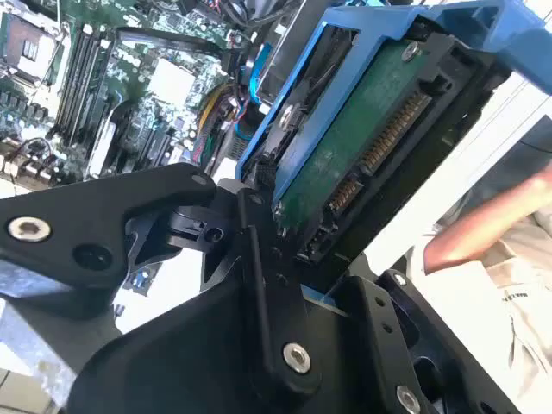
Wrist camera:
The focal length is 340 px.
Camera distance of the point at (x=86, y=343) (metres)? A rough figure will do. Leave out the unit. 0.06
How far does the camera sit from the point at (x=262, y=336) (metres)? A rough figure will do. Leave out the unit. 0.07
Which is further into the scene, the point at (x=407, y=109) or the point at (x=214, y=260)? point at (x=214, y=260)
Using depth, how far is the point at (x=407, y=109) from the point at (x=262, y=336) (metres)? A rough figure will do. Leave out the unit. 0.07
Determine whether the point at (x=261, y=215) or the point at (x=53, y=332) is closer to the camera. point at (x=53, y=332)
